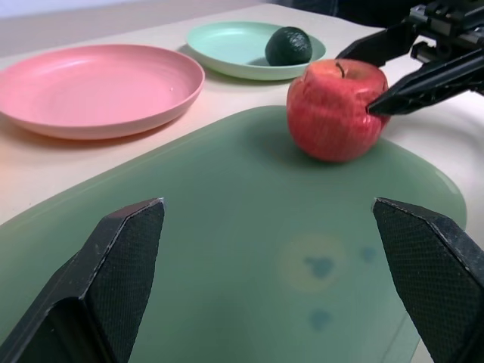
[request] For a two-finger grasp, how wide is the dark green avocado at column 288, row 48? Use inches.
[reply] 2.1 in
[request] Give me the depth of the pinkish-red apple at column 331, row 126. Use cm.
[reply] 20.6 cm
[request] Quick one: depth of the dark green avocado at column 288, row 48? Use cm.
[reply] 35.6 cm
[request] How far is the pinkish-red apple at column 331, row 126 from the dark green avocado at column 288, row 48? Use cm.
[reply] 19.4 cm
